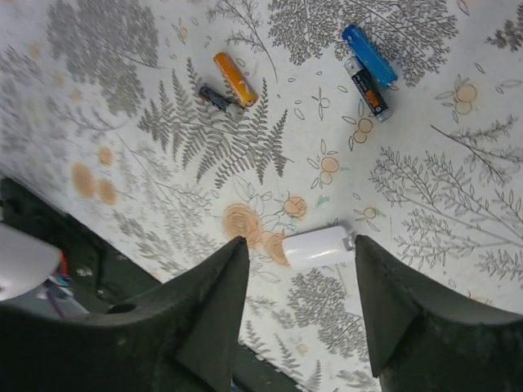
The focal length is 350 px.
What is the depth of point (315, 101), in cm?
23.9
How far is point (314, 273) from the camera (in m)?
0.276
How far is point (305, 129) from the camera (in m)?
0.248
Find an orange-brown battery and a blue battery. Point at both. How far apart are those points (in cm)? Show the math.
Orange-brown battery: pixel (240, 87), depth ≈ 25.3 cm
Blue battery: pixel (375, 63), depth ≈ 20.6 cm
Gap across the image ≈ 8.7 cm
Depth gap = 25.3 - 20.6 = 4.7 cm
Distance = √(gap across the image² + depth gap²) = √(8.7² + 4.7²) = 9.9 cm
